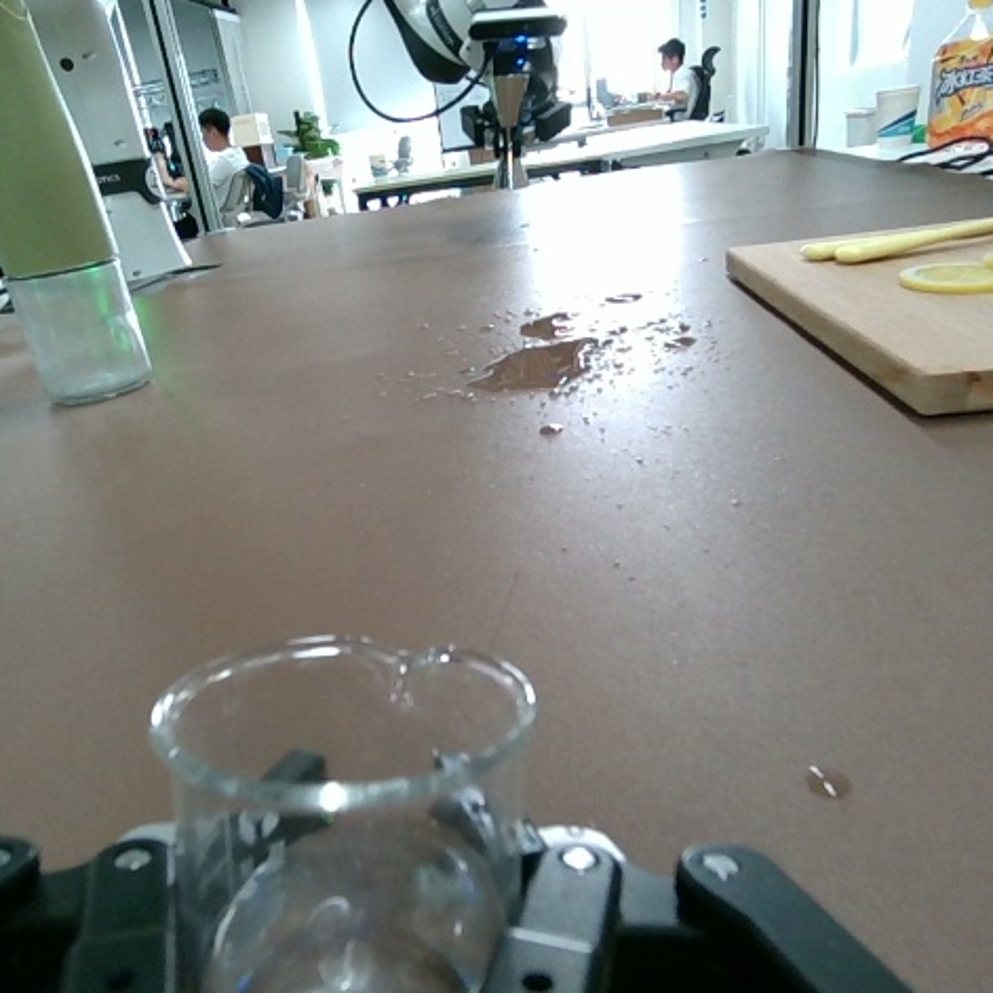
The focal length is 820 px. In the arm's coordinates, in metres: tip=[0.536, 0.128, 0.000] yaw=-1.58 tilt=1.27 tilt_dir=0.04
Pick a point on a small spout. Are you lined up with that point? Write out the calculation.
Small spout: at (433, 660)
Where the gripper would land, going straight down: (388, 789)
Error right in the picture ~ 0.011 m
Error up in the picture ~ 0.030 m
Picture right, in the arm's axes = (cos(yaw), sin(yaw)) = (cos(-1.58), sin(-1.58)) = (-0.009, -1.000)
Picture up, in the arm's axes = (-sin(yaw), cos(yaw)) = (1.000, -0.009)
Move = error right * picture right + error up * picture up = 0.011 * (-0.009, -1.000) + 0.030 * (1.000, -0.009) = (0.030, -0.011) m
Target = tip + move = (0.536, 0.128) + (0.030, -0.011) = (0.566, 0.117) m
Length of the move = sqrt(0.030**2 + (-0.011)**2) = 0.032 m
Lined up (within 0.02 m)? 0.032 >= 0.02, so no
